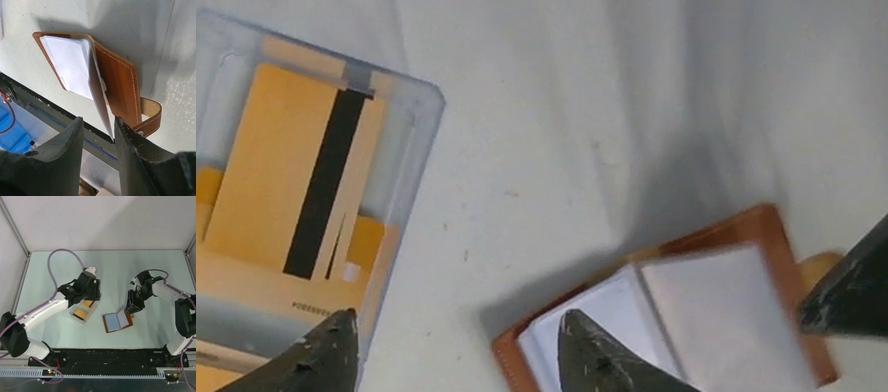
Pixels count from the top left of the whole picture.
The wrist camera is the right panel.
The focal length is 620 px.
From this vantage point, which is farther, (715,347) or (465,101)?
(715,347)

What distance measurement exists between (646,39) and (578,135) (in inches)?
2.37

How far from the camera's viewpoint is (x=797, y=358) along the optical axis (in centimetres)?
36.3

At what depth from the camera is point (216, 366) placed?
0.837ft

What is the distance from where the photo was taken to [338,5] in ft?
0.898

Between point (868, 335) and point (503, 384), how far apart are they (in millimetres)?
160

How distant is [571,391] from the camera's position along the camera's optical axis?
129 millimetres

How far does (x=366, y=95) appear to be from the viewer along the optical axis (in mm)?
277

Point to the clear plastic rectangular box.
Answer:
[418,160]

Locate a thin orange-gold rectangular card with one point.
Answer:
[238,283]

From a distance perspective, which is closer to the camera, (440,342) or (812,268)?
(440,342)

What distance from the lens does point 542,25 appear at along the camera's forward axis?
30.6 cm

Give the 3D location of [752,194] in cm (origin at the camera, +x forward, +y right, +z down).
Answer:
(34.9, 11.1, 0.0)

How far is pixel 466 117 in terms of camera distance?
29.5cm

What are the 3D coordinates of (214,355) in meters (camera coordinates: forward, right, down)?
(0.256, -0.147, 0.071)

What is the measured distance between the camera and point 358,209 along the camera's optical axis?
0.278m

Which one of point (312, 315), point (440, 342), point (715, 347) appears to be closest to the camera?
point (312, 315)

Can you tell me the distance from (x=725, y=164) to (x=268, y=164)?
0.756ft

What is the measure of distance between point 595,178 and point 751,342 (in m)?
0.130
